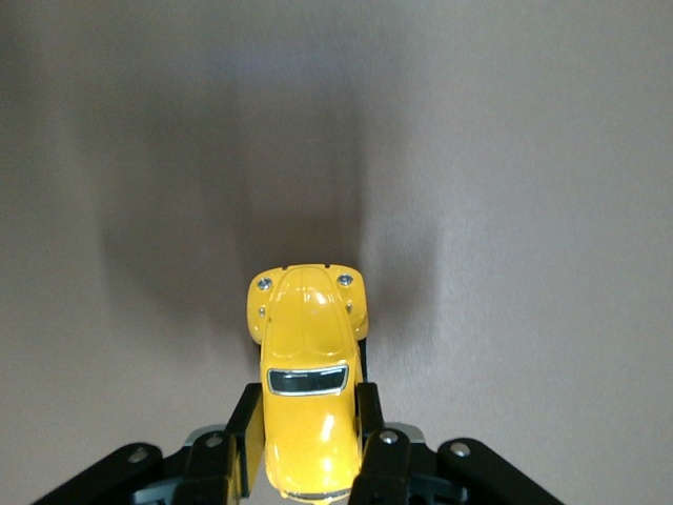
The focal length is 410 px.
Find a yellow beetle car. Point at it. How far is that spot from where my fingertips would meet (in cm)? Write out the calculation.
Where the fingertips would meet: at (312, 402), depth ≈ 16.4 cm
Yellow beetle car: at (307, 390), depth ≈ 13.7 cm
Ahead = object depth − fingertip depth = 13.7 − 16.4 = -2.7 cm
Right of the fingertips ≈ 0.0 cm
Down from the fingertips ≈ -1.4 cm
Straight-line distance = √(ahead² + right² + down²) = √((-2.7)² + 0.0² + (-1.4)²) = 3.0 cm
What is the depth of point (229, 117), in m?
0.156
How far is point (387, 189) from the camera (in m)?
0.160
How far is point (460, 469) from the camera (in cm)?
10.1
